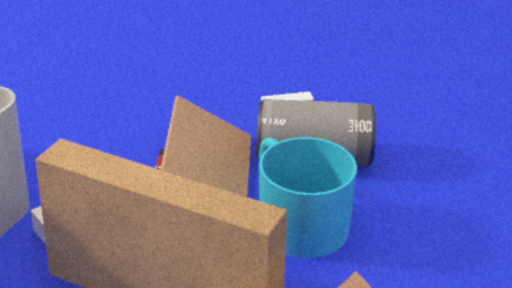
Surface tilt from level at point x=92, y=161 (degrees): 0
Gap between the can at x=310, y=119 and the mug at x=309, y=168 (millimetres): 17
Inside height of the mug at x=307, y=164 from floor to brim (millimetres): 68
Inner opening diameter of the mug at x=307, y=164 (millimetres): 85
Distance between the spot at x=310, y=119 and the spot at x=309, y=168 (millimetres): 61
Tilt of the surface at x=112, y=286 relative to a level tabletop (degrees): 90
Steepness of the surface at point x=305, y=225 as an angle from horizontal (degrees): 88
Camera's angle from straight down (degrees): 55
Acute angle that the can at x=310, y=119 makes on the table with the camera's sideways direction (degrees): 4
